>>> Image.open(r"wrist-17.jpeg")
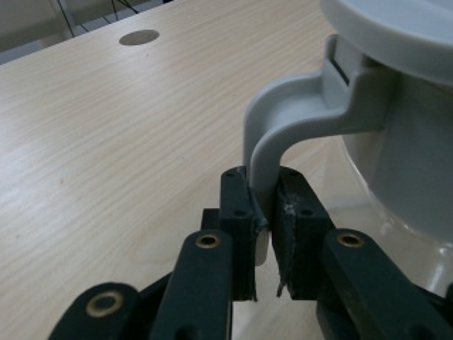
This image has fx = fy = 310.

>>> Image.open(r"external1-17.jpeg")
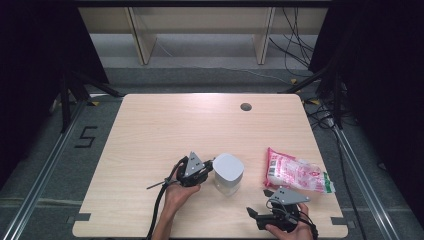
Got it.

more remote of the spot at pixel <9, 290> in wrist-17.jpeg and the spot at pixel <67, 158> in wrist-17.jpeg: the spot at pixel <67, 158> in wrist-17.jpeg
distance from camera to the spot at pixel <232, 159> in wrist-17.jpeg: 20.4 cm
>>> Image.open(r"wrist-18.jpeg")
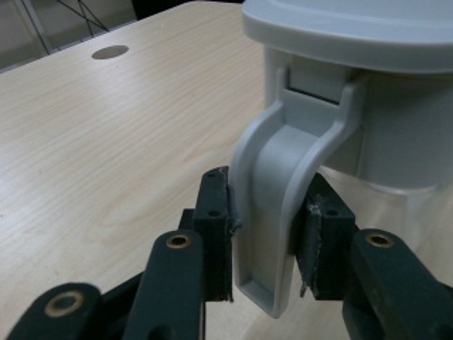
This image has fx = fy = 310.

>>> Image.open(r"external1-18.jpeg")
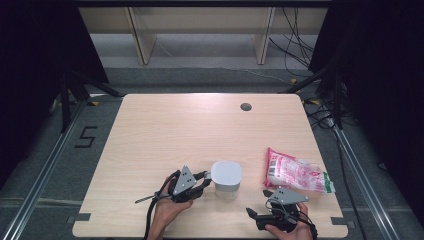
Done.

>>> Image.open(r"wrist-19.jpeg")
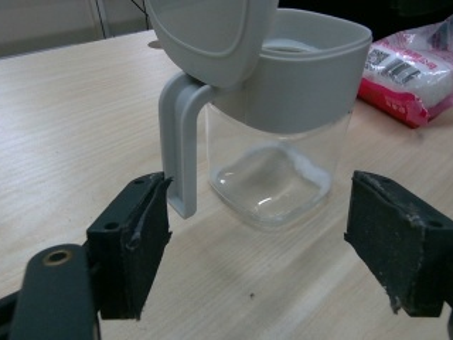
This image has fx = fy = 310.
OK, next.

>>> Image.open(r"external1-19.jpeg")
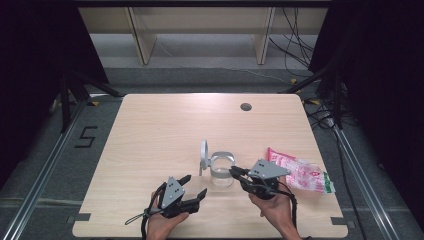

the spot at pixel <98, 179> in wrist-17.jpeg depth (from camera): 20.3 cm
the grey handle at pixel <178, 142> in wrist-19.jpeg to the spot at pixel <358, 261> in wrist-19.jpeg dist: 11.8 cm
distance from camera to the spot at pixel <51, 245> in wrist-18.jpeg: 18.0 cm
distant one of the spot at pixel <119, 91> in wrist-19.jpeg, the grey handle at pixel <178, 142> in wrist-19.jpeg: the spot at pixel <119, 91> in wrist-19.jpeg
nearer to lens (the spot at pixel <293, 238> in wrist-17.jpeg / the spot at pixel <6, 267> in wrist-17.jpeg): the spot at pixel <293, 238> in wrist-17.jpeg
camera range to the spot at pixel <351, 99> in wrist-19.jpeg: 15.6 cm
